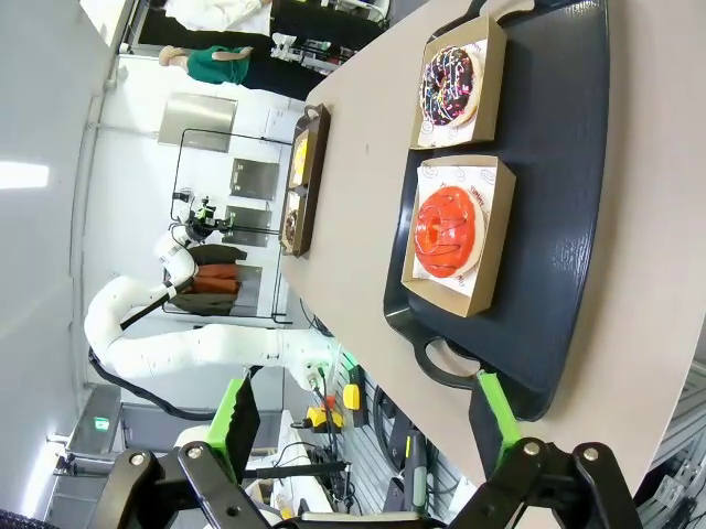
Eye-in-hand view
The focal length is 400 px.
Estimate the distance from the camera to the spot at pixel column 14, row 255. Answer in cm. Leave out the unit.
230.3
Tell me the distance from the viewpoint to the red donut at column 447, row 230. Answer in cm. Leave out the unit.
38.5
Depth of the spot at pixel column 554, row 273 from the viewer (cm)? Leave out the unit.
29.7
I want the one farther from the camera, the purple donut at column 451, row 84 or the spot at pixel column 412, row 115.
spot at pixel column 412, row 115
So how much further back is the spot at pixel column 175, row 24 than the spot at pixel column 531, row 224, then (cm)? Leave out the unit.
322.4
